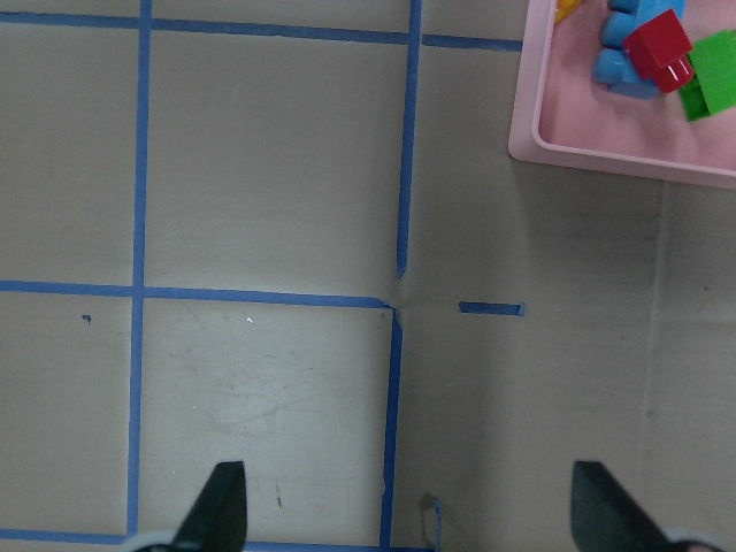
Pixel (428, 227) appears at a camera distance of 49.1 cm.
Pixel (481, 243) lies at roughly 49.3 cm from the camera.
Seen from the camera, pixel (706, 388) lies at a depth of 50.5 cm.
